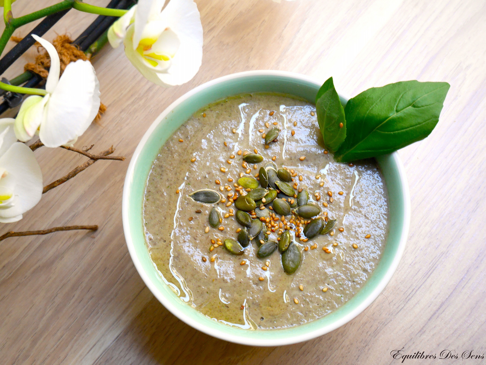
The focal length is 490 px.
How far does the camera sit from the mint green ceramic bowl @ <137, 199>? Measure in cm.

Roughly 26.7cm

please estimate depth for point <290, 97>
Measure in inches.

Roughly 10.9in

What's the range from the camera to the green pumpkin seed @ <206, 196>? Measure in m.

Roughly 0.267m

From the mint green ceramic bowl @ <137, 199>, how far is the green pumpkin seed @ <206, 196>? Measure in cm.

Roughly 3.7cm

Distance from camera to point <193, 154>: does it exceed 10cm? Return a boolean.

True

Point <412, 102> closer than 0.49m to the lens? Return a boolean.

True

